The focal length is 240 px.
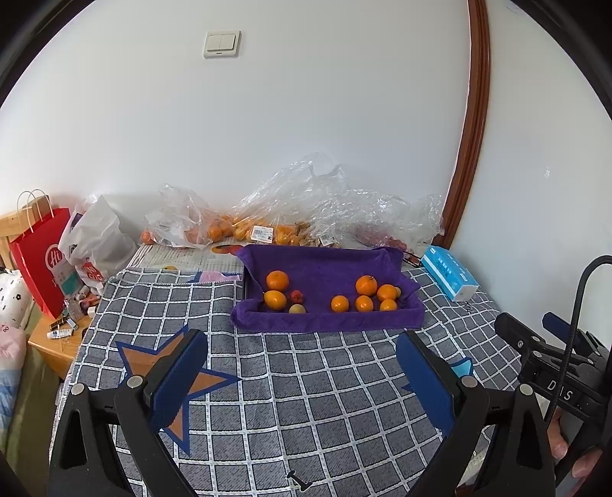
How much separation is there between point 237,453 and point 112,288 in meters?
0.37

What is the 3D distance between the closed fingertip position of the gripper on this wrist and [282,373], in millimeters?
200

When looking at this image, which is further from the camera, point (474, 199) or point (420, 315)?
point (474, 199)

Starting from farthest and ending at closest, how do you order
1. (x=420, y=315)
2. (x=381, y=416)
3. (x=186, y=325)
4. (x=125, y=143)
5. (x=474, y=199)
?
1. (x=474, y=199)
2. (x=125, y=143)
3. (x=420, y=315)
4. (x=186, y=325)
5. (x=381, y=416)

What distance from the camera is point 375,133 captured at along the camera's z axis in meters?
0.56

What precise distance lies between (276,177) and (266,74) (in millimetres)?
280

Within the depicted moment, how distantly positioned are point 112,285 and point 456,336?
2.238 feet

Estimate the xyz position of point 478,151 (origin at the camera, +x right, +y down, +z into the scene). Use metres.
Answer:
(0.585, -0.380, 0.546)

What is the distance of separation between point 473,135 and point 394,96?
319 millimetres

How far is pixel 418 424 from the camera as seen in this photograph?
0.774 feet

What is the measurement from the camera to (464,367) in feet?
1.01

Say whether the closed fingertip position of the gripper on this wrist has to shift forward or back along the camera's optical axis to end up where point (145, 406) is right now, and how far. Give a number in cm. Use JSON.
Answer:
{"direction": "back", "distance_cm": 7.6}

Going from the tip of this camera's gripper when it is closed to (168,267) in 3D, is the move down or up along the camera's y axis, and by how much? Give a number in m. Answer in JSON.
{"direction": "up", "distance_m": 0.031}

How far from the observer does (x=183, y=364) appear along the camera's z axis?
8.0 centimetres

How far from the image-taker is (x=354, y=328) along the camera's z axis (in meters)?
0.38

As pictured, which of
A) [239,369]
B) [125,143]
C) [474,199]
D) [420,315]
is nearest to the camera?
[239,369]

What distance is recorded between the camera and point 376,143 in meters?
0.58

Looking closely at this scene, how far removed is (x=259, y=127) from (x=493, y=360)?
0.74 m

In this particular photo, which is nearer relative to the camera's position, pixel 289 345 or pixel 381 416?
pixel 381 416

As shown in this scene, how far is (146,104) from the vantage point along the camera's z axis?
404 mm

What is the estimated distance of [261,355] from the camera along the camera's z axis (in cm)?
31.5

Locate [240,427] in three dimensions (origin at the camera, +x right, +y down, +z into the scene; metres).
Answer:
(-0.070, 0.186, 0.218)

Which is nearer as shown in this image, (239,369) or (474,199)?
(239,369)

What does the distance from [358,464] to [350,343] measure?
7.74 inches

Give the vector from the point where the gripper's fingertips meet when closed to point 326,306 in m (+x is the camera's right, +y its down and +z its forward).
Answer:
(0.045, 0.037, 0.287)

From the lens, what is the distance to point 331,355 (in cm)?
33.2

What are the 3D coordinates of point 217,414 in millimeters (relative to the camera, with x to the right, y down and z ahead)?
(-100, 176, 225)
